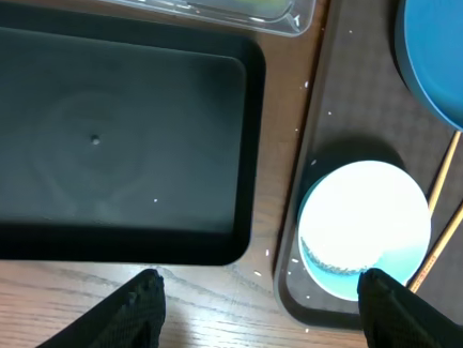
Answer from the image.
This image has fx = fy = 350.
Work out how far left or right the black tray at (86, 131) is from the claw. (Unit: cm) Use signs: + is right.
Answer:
-14.6
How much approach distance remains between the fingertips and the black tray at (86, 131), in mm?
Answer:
204
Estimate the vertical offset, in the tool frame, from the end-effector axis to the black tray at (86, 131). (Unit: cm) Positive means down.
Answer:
3.1
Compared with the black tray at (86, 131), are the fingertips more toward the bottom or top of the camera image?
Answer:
bottom
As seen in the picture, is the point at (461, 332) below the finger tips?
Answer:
yes
